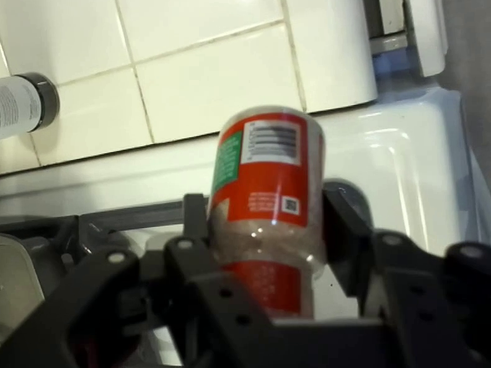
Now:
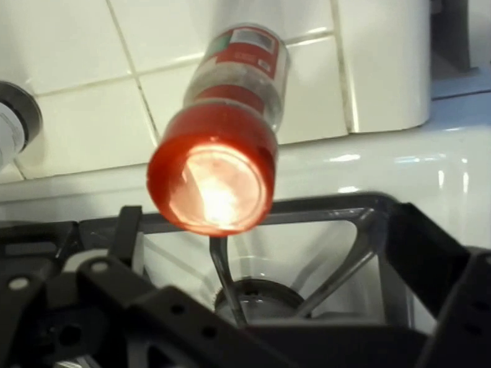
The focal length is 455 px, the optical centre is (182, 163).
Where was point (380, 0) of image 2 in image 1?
out of view
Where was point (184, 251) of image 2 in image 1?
hidden
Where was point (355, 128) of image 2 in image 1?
[309, 107]
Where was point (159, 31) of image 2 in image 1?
[152, 26]
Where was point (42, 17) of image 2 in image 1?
[69, 18]
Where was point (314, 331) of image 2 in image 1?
on the gripper
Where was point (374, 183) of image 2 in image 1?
[333, 165]
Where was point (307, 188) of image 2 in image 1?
hidden
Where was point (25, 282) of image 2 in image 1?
on the gripper
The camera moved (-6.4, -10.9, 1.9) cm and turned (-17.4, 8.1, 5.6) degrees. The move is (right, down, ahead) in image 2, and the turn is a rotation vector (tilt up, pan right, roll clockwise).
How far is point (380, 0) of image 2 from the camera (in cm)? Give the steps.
In image 1: out of view, so can't triangulate
Depth by eye: about 21.8 cm
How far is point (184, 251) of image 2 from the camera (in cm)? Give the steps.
In image 1: hidden, so can't triangulate
Depth by eye: about 39.3 cm
